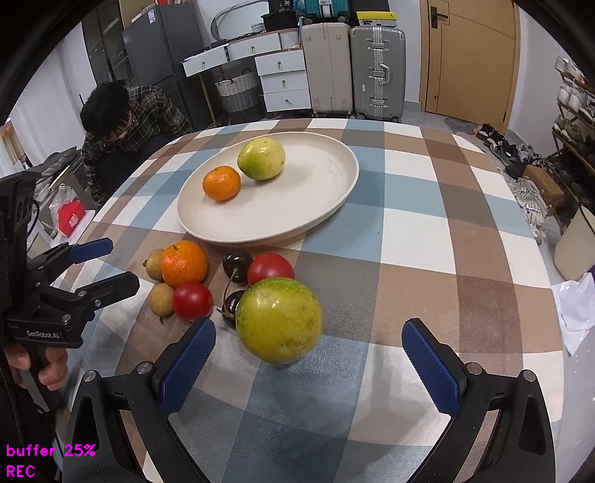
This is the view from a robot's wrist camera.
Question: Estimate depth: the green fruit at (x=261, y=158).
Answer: ~24.1 cm

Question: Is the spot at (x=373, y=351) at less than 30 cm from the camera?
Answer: yes

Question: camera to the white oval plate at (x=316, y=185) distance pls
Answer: ~25.2 cm

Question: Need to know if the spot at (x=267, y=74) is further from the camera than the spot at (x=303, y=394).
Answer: yes

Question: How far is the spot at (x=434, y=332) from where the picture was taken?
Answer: ~14.3 cm

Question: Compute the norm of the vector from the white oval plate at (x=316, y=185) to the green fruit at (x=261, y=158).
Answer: ~7.2 cm

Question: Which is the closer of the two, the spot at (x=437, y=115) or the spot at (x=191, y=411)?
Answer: the spot at (x=191, y=411)

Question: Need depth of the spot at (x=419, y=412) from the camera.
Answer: ~11.2 cm

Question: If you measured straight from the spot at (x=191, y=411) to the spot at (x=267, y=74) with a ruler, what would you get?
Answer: ~195.4 cm

